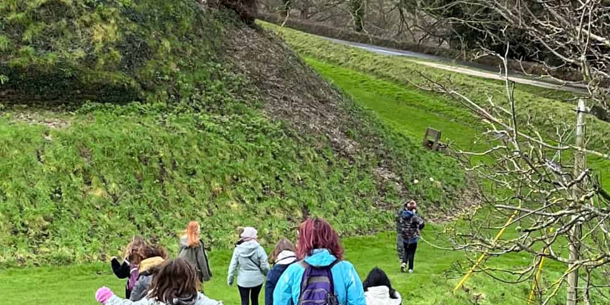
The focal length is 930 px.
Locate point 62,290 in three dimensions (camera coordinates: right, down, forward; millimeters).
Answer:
(-4049, 2314, 15270)

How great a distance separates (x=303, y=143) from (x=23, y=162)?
7950mm

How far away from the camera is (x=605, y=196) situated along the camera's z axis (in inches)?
214

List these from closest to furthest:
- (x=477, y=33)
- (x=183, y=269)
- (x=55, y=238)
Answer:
(x=183, y=269)
(x=55, y=238)
(x=477, y=33)

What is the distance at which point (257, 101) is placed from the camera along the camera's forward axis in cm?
2499

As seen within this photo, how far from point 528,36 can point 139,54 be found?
1678cm

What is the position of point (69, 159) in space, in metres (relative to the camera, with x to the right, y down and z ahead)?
(-5.01, 0.15, 19.43)

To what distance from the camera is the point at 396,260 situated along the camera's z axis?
2010cm

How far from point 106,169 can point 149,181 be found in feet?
3.27

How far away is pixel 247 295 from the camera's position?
1214 cm

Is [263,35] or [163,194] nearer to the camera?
[163,194]

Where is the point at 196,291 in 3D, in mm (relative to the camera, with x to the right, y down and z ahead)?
(-847, 1079, 7197)

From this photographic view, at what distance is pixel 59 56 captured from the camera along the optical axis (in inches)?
854

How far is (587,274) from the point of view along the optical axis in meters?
5.99

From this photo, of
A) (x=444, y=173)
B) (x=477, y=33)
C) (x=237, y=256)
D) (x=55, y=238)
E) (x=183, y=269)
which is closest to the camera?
(x=183, y=269)

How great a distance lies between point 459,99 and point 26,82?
1659 centimetres

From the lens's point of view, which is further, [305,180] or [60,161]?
[305,180]

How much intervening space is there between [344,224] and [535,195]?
14226 mm

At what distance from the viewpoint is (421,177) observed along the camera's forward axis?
2668 cm

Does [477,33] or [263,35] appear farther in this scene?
[477,33]

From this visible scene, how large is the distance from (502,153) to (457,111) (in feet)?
99.2

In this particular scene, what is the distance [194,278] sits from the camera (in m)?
7.17

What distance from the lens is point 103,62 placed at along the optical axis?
73.1 feet
